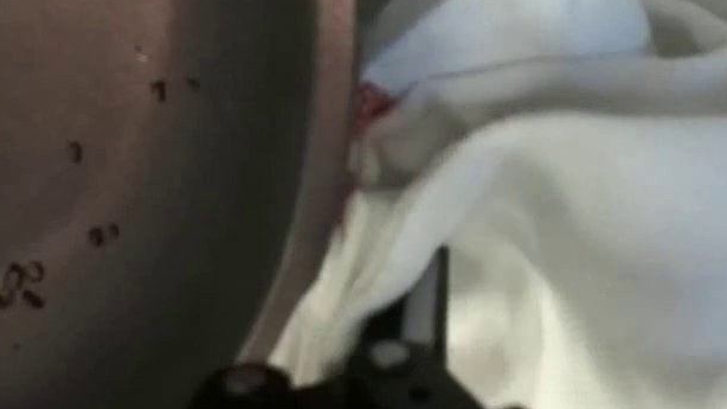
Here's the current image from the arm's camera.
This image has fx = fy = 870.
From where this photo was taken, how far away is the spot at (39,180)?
20.7cm
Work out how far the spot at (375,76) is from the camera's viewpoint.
15.6cm
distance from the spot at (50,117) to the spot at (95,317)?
4.8cm
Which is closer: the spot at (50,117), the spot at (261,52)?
the spot at (261,52)
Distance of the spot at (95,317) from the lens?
21.4cm
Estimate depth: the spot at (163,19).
17.9cm
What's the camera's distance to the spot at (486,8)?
15.0cm
